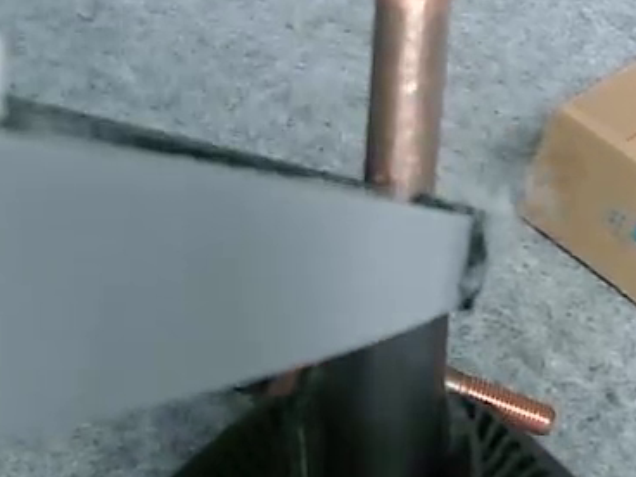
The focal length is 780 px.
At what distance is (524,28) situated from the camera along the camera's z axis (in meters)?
0.395

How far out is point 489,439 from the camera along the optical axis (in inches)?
4.50

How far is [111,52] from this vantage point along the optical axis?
0.345 metres

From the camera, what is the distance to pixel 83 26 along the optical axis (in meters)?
0.358

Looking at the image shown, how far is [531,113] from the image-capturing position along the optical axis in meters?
0.342

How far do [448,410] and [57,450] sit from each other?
0.130 metres

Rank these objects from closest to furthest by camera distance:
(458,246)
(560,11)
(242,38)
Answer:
(458,246) → (242,38) → (560,11)

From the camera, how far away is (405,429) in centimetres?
11.7

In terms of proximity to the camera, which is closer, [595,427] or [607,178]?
[595,427]

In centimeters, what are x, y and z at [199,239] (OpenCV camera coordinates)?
(-0.9, 0.0, 6.2)

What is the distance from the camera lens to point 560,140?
0.841 ft

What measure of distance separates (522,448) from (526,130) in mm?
242

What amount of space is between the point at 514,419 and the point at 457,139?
0.444 feet

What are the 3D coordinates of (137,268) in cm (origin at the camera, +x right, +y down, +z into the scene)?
(-1.3, 0.2, 5.9)

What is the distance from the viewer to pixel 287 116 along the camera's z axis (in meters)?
0.322

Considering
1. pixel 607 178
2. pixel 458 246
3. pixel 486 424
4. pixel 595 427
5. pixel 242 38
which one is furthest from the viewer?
pixel 242 38

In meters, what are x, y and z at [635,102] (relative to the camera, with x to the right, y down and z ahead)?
(0.128, -0.055, 0.304)

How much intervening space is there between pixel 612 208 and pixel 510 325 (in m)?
0.053

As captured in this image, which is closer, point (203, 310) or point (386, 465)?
point (203, 310)

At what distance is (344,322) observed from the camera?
0.256ft

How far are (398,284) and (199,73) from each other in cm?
27.0

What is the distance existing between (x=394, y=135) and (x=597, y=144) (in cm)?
15.3

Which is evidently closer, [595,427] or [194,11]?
[595,427]
